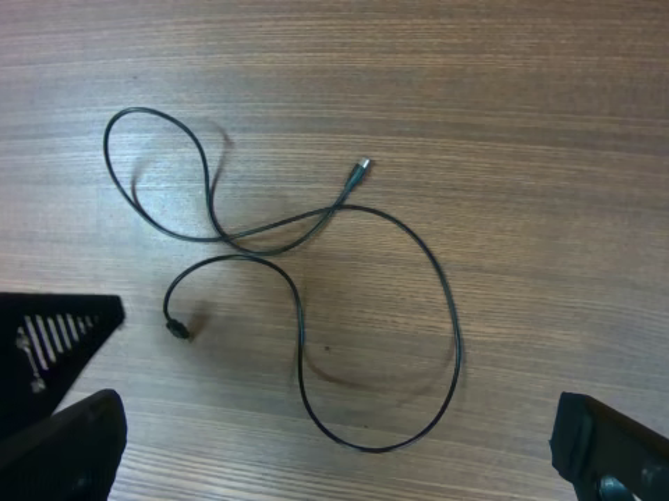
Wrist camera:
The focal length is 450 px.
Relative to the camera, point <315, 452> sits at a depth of 371 millimetres.
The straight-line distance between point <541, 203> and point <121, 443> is 323 millimetres.
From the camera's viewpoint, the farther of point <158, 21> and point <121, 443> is point <158, 21>.
